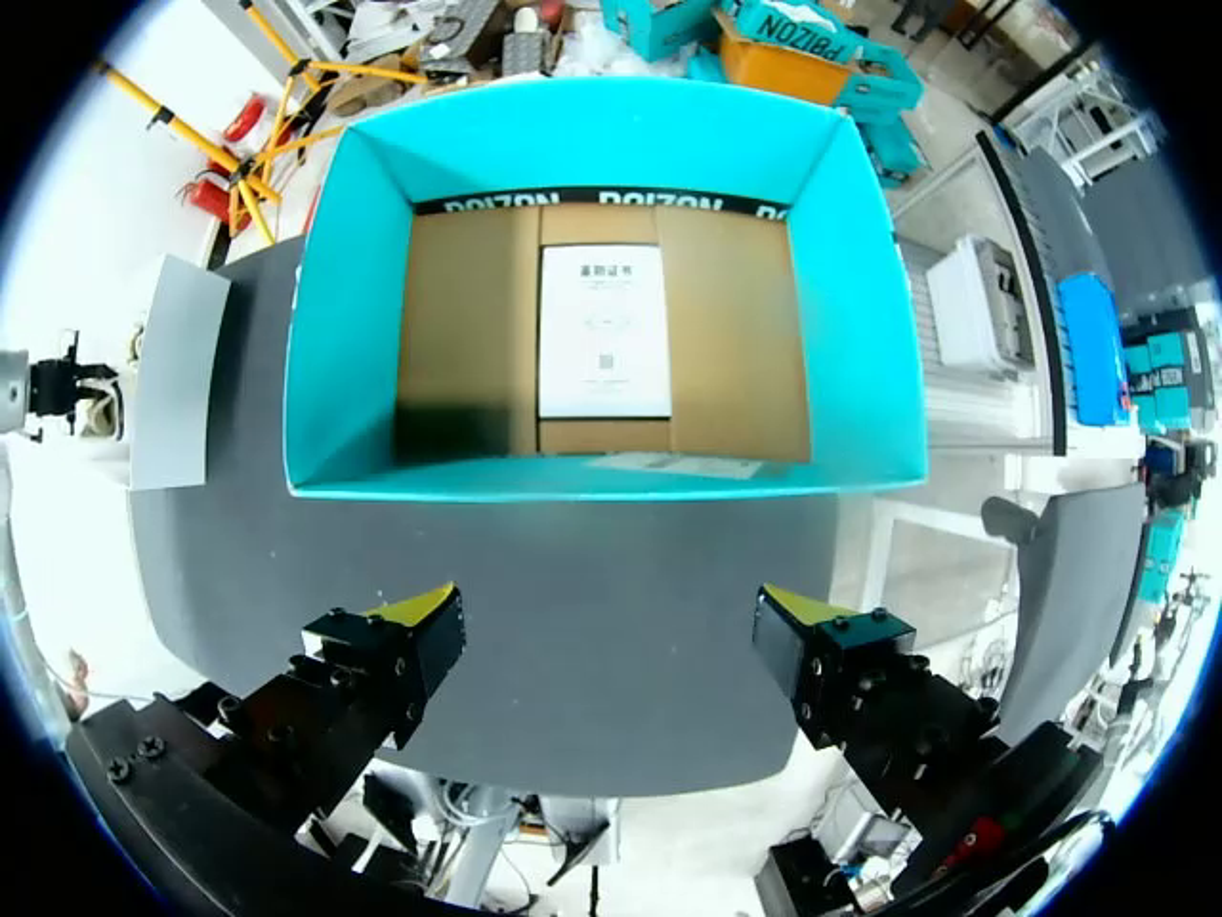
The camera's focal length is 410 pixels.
Q: Quick check: the white label wider than 7 centimetres?
1. No
2. Yes
A: 2
Q: What distance separates the teal shoebox at (346, 308) from the white label at (602, 335)?
1. 40.6 centimetres
2. 138.9 centimetres
3. 75.1 centimetres
4. 22.0 centimetres
A: 4
